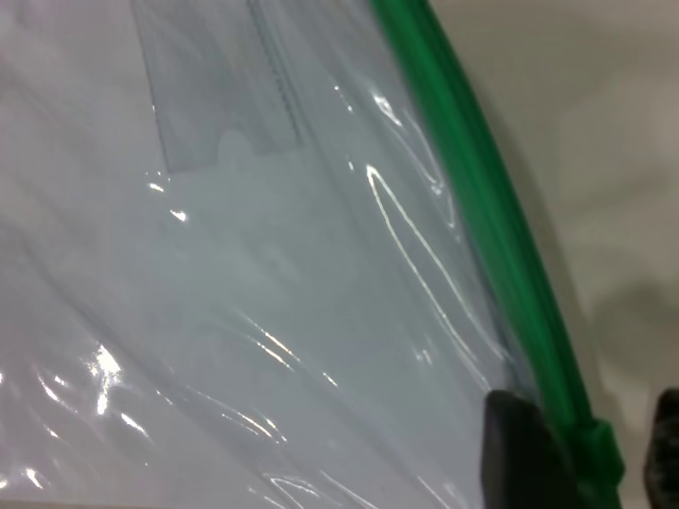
Which of the point at column 163, row 147 and the point at column 394, row 297 is at the greater distance from the camera?
the point at column 163, row 147
Quick one: the point at column 648, row 256 or the point at column 265, row 158, which is farther out from the camera?
the point at column 265, row 158
How far back from the lens is the point at column 198, row 97?
21.9 cm
How far off is the point at column 361, row 194 from whoever took this picture?
19.5 cm
Estimate the camera's range to the point at column 397, row 232.
18.7 cm
